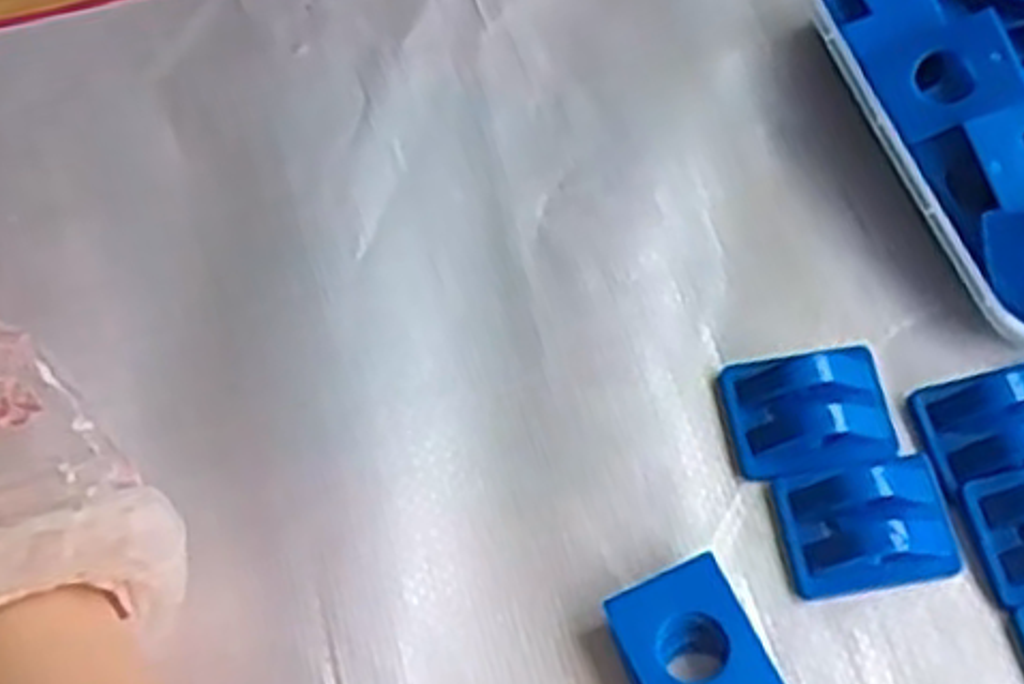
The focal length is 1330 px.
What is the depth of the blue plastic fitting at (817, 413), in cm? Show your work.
Edge pixels: (724, 428), (884, 396)
Physical size ≈ 4.5 cm
Size in pixels = √((884 − 724)² + (428 − 396)²) = 163 px
Depth = focal length × physical size / size in pixels = 1330 × 4.5 / 163 = 36.7 cm
